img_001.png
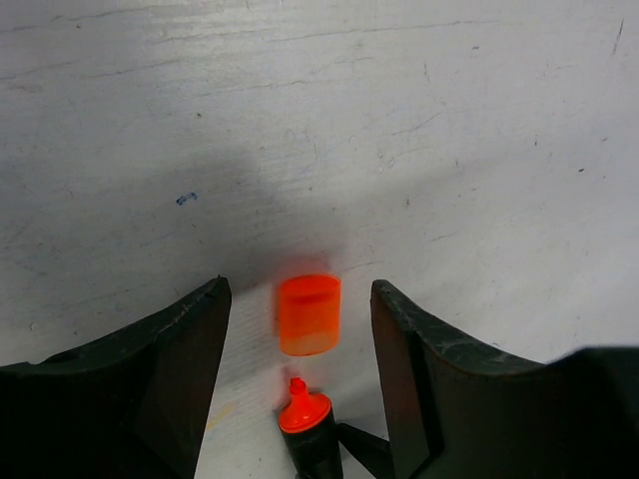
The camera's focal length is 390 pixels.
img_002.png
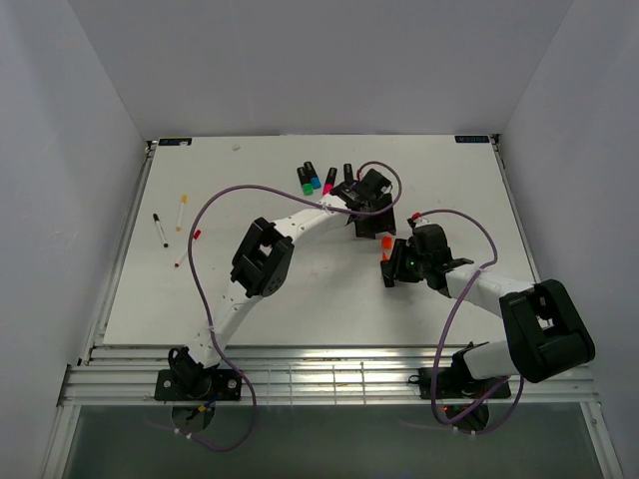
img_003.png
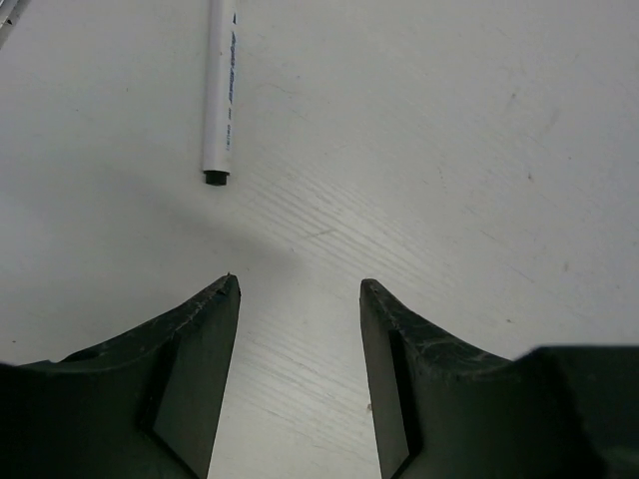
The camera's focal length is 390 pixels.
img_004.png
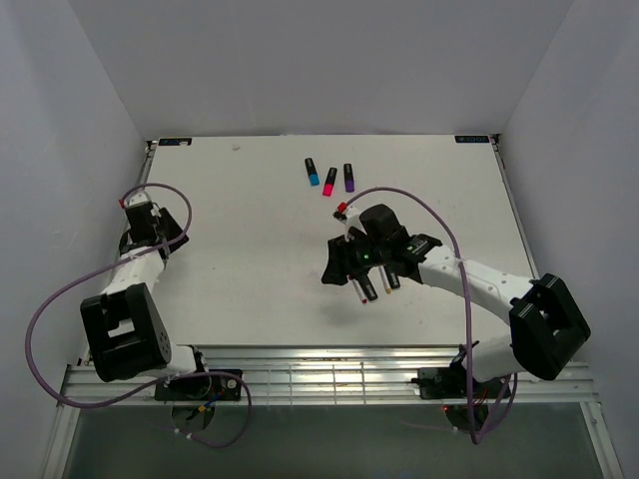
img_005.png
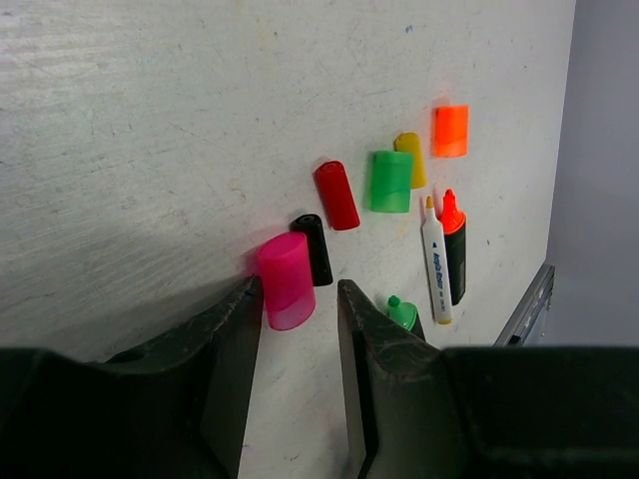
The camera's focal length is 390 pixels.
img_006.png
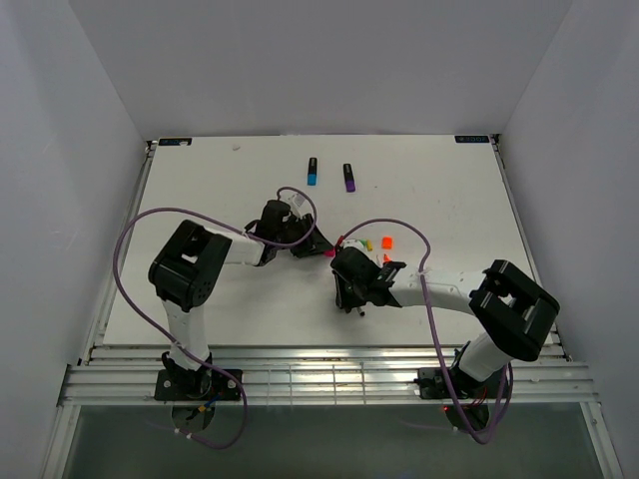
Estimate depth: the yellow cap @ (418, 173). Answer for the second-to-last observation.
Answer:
21.7 cm.
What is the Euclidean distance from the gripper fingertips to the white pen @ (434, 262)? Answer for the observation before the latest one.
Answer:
14.7 cm.
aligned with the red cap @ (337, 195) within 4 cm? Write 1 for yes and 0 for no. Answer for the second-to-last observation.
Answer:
1
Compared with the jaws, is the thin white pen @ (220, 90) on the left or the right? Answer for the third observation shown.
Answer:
Left.
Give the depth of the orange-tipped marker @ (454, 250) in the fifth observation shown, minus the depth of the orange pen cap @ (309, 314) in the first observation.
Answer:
10.9 cm.
